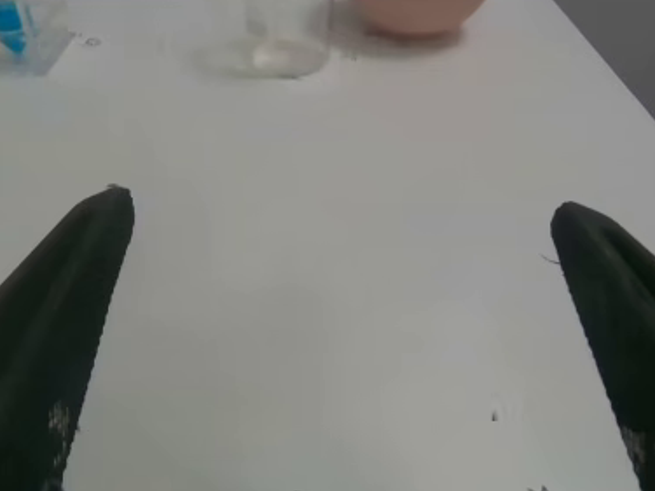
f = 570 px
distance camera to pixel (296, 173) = 37 centimetres
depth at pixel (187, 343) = 27 centimetres
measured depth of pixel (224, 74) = 46 centimetres
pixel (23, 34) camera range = 43 centimetres
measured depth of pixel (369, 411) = 25 centimetres
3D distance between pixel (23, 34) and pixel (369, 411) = 40 centimetres
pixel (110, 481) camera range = 22 centimetres
